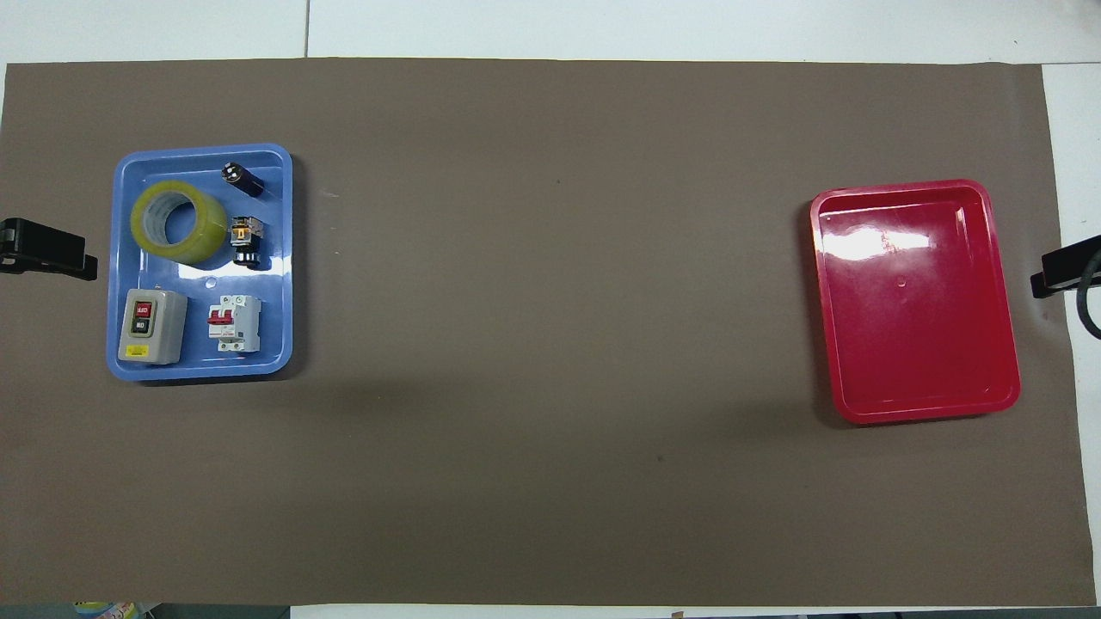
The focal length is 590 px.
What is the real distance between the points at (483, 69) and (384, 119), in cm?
16.8
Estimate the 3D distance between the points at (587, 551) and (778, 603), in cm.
27.3
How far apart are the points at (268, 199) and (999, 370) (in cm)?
108.1
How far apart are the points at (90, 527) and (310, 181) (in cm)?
56.9
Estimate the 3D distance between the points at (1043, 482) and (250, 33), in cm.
134.2
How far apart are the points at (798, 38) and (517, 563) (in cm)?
88.6
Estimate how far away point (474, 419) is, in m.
0.839
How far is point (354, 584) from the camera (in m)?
0.815
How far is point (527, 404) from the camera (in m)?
0.843
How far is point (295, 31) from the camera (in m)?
0.905
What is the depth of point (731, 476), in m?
0.834
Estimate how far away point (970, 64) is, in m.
0.894
